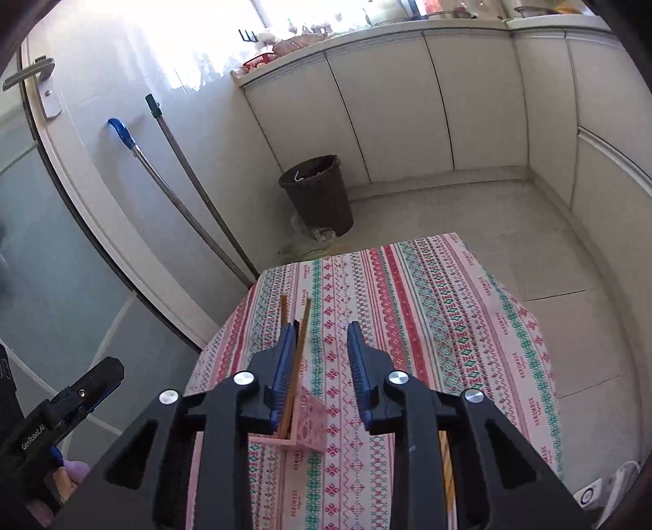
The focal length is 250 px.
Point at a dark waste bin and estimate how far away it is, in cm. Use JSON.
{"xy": [313, 184], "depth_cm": 87.1}
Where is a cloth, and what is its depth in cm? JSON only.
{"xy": [424, 302], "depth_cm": 36.5}
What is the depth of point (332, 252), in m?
0.961
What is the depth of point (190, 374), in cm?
47.0
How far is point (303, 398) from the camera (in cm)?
24.5
